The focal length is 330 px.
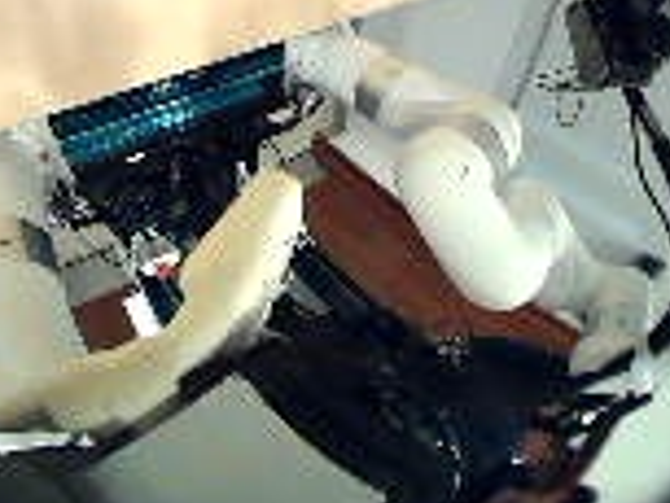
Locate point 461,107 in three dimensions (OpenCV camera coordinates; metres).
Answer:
(0.140, -0.139, 0.329)

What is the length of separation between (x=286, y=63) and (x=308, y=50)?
40 mm

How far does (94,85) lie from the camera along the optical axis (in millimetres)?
232

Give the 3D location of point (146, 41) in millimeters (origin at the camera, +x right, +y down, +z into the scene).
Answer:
(-173, -165, 228)

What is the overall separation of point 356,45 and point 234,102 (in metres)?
0.194

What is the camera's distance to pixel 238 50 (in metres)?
0.302

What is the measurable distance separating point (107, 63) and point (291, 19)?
216mm

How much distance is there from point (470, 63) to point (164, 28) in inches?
45.92

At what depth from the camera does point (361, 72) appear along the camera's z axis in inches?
15.00

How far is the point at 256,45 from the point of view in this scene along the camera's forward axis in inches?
12.33

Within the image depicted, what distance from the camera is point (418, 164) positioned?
299 millimetres

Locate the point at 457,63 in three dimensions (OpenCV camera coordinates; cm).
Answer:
(48.9, -64.6, 109.5)

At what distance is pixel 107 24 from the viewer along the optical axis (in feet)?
0.627

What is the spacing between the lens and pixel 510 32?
34.62 inches

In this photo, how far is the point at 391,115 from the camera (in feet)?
1.238

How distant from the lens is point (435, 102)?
0.343 metres
